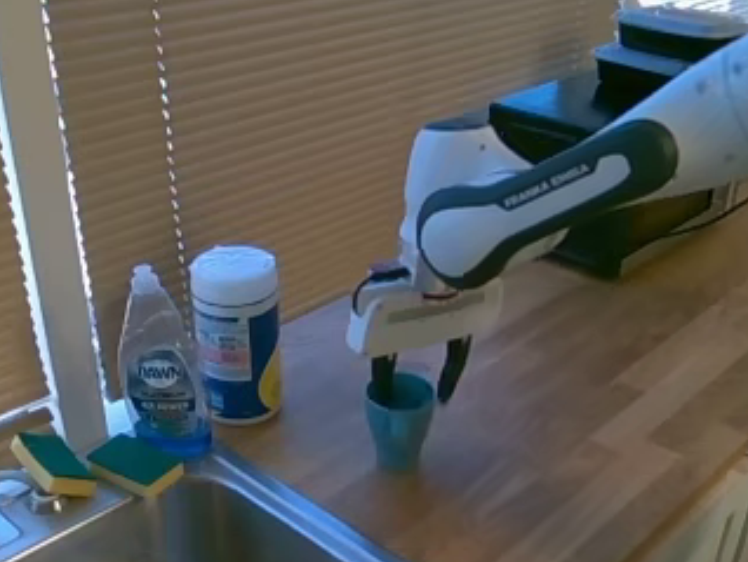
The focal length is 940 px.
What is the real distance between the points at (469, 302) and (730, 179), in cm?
35.8
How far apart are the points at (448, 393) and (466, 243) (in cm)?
32.2
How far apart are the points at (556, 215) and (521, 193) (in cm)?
3.6
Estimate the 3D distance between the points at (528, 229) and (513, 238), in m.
0.016
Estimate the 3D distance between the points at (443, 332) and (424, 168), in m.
0.205
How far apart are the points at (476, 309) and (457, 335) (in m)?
0.037
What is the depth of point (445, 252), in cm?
87.7
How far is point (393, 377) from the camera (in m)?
1.089
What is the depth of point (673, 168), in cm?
76.5
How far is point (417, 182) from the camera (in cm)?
98.0
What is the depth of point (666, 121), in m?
0.761
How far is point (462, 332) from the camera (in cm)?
110.2
